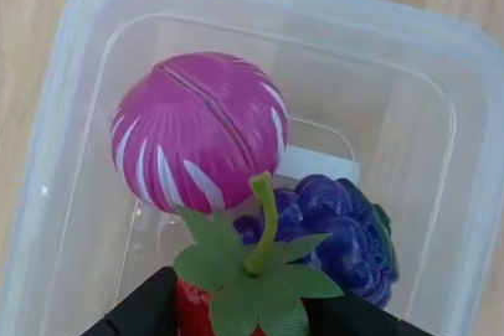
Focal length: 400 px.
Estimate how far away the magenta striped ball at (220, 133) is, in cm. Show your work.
Real size ≈ 5.0 cm
Edge pixels: (112, 133), (287, 133)
Apparent size = 287 - 112 = 175 px
Distance from the camera = focal length × real size / apparent size = 400 × 5.0 / 175 = 11.4 cm
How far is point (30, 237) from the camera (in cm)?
15.6
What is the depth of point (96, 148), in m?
0.15
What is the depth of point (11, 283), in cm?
15.7
